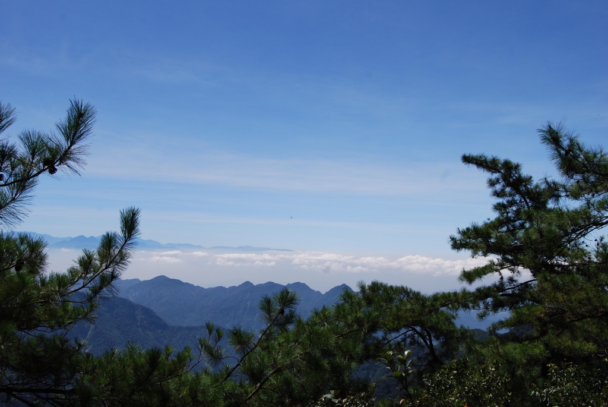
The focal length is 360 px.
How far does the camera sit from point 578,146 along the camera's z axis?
246 inches

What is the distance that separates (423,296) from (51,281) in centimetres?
840

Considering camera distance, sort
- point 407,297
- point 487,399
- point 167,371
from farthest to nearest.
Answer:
point 407,297
point 167,371
point 487,399

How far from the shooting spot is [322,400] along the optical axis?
4.91 metres

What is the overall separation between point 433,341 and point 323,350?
425 centimetres

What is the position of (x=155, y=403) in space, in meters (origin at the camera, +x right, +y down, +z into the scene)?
(-1.80, 2.43, 4.43)

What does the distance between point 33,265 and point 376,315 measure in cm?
616

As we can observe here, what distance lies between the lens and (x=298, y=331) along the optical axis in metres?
6.49

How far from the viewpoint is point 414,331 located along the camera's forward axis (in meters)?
9.00

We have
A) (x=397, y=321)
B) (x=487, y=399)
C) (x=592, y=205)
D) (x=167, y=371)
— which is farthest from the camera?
(x=397, y=321)

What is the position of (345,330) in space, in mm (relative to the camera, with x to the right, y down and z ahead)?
(819, 2509, 7219)

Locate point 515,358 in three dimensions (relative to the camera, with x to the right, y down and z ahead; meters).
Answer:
(3.80, 2.78, 6.53)

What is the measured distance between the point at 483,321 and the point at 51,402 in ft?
32.0

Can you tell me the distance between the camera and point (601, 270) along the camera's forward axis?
22.5 feet

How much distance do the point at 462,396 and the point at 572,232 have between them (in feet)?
13.9

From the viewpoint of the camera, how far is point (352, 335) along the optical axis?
23.7 ft

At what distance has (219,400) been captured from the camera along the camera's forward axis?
5.08m

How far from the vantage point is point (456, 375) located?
4.57 meters

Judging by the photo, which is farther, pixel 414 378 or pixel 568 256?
pixel 414 378

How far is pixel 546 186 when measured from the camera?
340 inches

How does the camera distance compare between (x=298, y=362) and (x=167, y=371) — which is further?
(x=298, y=362)

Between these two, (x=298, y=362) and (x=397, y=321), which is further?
(x=397, y=321)

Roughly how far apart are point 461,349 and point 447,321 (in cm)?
70
